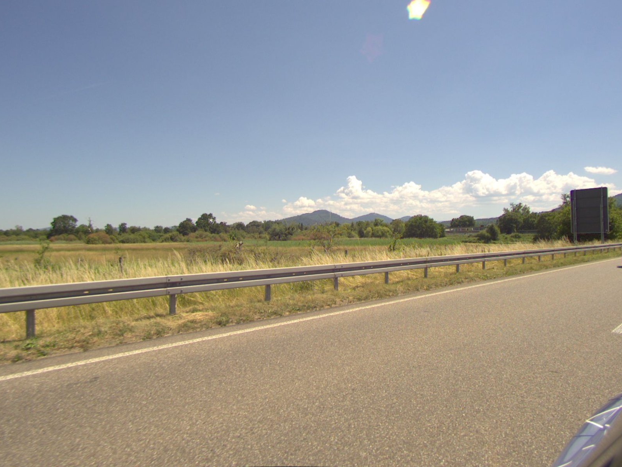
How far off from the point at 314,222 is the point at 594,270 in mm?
14789

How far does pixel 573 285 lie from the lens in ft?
36.4

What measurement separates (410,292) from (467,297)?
130 cm

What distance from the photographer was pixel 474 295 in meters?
9.26

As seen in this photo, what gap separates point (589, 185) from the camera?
33.0m

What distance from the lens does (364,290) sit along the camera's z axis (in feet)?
29.7

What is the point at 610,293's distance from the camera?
31.3 ft

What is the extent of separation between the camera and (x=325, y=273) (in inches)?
343

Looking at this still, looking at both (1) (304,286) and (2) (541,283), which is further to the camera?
(2) (541,283)

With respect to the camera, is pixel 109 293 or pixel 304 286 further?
pixel 304 286

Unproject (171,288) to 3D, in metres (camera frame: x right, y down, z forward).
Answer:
(-2.29, 0.87, 6.20)

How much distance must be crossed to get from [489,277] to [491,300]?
4.41 metres

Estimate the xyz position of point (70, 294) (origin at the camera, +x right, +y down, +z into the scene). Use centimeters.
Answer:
(-339, 82, 526)

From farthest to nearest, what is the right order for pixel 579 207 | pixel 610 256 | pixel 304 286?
pixel 579 207 → pixel 610 256 → pixel 304 286

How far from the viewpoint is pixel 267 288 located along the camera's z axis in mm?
9524

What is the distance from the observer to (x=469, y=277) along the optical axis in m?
12.2

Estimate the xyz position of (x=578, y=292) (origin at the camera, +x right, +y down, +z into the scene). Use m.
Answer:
(6.45, 1.36, 9.75)

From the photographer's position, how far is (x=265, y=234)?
27738 millimetres

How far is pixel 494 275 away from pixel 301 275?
7861 millimetres

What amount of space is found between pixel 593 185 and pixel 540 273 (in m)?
24.3

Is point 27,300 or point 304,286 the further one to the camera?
point 304,286

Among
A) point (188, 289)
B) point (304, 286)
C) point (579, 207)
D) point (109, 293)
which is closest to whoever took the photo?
point (109, 293)

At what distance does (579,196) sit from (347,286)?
105 ft
